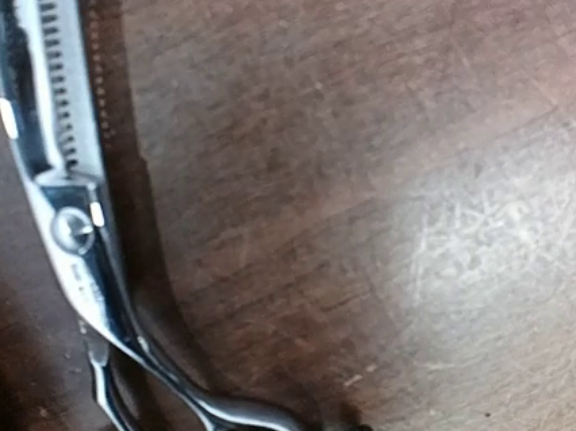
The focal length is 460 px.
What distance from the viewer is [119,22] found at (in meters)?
0.066

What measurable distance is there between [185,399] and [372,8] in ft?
0.267

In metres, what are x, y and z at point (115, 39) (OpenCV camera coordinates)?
(-0.028, -0.029, 0.067)

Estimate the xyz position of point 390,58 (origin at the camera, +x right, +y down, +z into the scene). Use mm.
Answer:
(16, -25, 69)

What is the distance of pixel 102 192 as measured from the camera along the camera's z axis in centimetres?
7.2

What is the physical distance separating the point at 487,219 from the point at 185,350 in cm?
6.3

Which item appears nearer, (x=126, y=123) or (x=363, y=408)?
(x=126, y=123)

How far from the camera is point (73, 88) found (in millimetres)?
66

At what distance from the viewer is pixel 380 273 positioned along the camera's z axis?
81 millimetres

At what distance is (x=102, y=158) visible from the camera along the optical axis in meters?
0.071

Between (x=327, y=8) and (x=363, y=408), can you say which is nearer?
(x=327, y=8)

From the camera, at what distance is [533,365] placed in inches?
3.54

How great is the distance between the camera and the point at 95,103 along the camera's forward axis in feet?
0.229

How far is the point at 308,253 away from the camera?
80 mm

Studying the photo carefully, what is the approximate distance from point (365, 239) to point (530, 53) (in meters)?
0.045

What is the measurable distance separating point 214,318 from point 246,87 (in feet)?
0.140

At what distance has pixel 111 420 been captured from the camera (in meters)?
0.090

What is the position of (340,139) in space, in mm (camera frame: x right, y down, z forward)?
(8, -12, 73)

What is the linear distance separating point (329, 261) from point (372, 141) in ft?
0.074

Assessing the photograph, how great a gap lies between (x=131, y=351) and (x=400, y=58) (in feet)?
0.237
